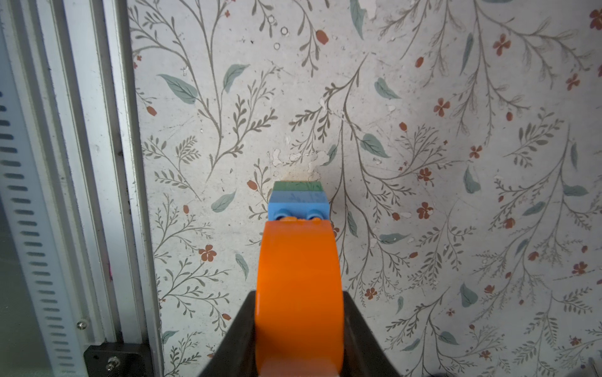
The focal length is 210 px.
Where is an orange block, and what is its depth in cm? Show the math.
Position in the image: (299, 287)
Edge pixels: (256, 297), (342, 297)
Size in the image = 342 - 256 = 86 px
Physical size ≈ 3.2 cm
Distance from the camera = focal length · physical size / size in the image = 210 · 3.2 / 86 = 7.8 cm
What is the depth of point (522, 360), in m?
0.275
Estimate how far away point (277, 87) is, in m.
0.181
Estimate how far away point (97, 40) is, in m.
0.169
